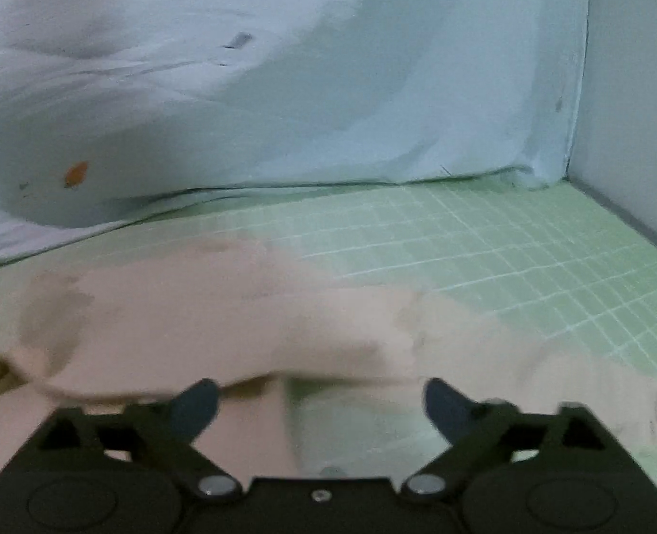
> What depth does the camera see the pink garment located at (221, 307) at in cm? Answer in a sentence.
In camera coordinates, the pink garment located at (221, 307) has a depth of 32.8 centimetres.
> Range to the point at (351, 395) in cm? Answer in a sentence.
The estimated depth of the point at (351, 395) from the camera is 24.6 centimetres.
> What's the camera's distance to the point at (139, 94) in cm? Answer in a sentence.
The distance between the lens and the point at (139, 94) is 36.1 centimetres.
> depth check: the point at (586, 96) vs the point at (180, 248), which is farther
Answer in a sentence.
Of the point at (586, 96) and the point at (180, 248), the more distant from the viewpoint is the point at (586, 96).
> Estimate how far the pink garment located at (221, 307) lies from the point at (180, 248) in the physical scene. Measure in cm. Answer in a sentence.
A straight line from the point at (180, 248) to the pink garment located at (221, 307) would be 14.0 centimetres long.
